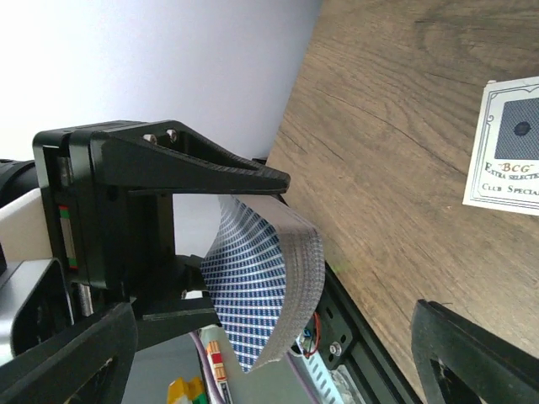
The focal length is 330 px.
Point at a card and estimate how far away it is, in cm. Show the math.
Position in the image: (502, 183)
Endpoints: (501, 82), (501, 209)
Apparent size = 209 − 82 = 127 px
Actual size ≈ 9.0 cm
Distance = focal length × actual size / apparent size = 330 × 9.0 / 127 = 23.4 cm
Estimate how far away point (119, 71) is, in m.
0.494
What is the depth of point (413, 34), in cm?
32.6
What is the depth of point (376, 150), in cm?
36.0
